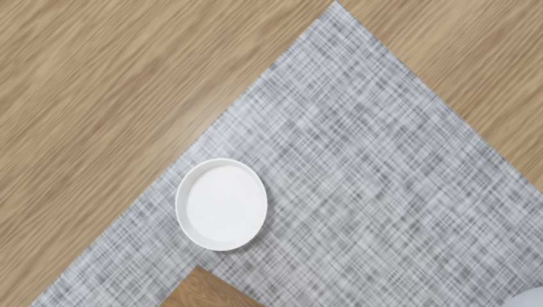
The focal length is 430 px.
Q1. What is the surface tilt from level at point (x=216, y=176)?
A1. around 0 degrees

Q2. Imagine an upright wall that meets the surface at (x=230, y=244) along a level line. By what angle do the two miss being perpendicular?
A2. around 78 degrees

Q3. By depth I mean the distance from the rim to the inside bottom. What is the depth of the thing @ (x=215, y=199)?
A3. around 17 millimetres

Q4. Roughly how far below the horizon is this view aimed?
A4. around 86 degrees

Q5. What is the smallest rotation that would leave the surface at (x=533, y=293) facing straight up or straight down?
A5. around 85 degrees

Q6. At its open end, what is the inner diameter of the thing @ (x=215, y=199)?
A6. around 68 millimetres

